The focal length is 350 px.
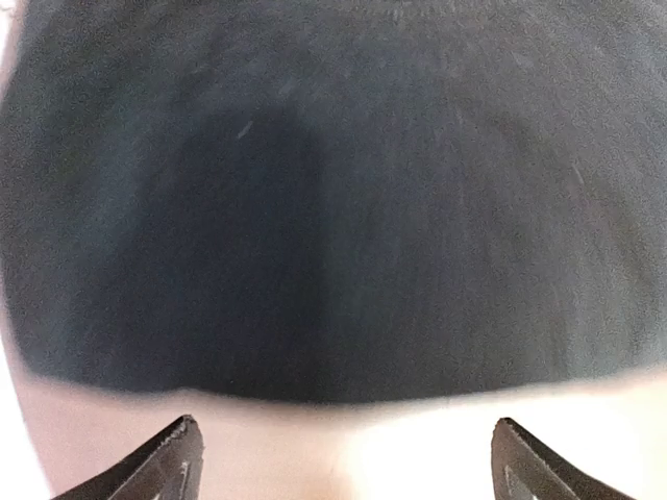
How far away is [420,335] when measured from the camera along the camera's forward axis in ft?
0.37

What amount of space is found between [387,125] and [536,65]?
6.1 centimetres

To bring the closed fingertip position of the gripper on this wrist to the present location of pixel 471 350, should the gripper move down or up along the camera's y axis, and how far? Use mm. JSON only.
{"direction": "up", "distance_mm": 22}

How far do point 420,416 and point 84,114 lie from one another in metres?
0.18

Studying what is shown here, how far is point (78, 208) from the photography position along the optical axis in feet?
0.39

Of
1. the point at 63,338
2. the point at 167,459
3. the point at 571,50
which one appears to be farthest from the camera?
the point at 63,338

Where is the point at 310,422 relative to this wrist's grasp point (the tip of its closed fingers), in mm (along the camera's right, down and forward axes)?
(-13, 7, 28)

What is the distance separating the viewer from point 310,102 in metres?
0.11

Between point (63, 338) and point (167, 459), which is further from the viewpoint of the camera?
point (63, 338)

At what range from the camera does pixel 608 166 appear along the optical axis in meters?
0.10

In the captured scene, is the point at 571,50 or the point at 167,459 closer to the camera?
the point at 167,459

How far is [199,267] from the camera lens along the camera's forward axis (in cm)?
11.6

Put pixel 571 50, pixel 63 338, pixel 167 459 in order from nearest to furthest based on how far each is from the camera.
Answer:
1. pixel 167 459
2. pixel 571 50
3. pixel 63 338

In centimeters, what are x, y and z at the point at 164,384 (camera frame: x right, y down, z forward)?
(-7.2, 5.0, 12.4)

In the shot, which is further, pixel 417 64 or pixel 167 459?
pixel 417 64

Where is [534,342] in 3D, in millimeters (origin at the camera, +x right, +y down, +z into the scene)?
(69, 29, 111)

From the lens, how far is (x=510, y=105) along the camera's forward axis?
10.2 cm

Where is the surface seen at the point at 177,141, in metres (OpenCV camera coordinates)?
(-0.059, -0.043, 0.112)

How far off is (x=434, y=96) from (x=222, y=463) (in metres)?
0.16

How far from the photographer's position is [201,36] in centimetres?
10.6

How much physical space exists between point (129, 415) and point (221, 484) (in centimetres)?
5.2

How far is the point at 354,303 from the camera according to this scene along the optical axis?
11.4cm

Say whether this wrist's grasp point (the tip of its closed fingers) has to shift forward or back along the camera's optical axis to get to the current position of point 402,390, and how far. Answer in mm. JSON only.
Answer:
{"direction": "forward", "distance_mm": 23}

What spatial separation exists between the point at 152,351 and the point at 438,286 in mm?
110

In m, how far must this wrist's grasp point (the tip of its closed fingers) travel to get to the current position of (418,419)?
0.04

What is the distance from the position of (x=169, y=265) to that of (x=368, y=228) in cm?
7.2

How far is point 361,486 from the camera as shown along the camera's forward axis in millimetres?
123
